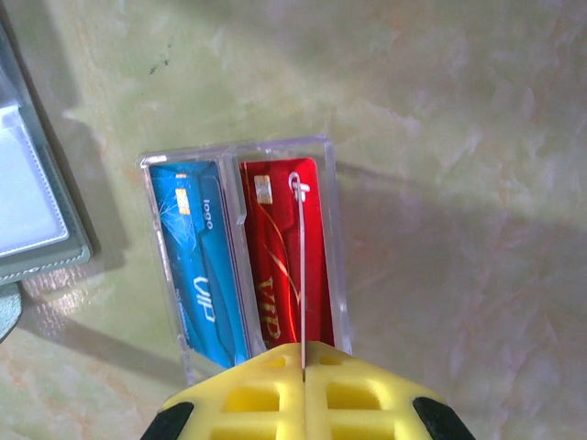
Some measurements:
Please report the distance between the lens and the surface at <116, 207>. (Unit: meters) 0.174
Please report the distance between the lens and the surface at <448, 352>. (Unit: meters) 0.210
Please report the distance between the lens and the surface at <181, 312>. (Unit: meters) 0.177
Please report the distance between the lens and the surface at <144, 36>. (Unit: meters) 0.159
Please report the distance between the lens and the surface at <550, 277>. (Unit: meters) 0.205
Please report the distance between the lens and the surface at <326, 111>. (Unit: meters) 0.174
Guess how far the surface at <418, 23> is from the lens. (Unit: meters) 0.169
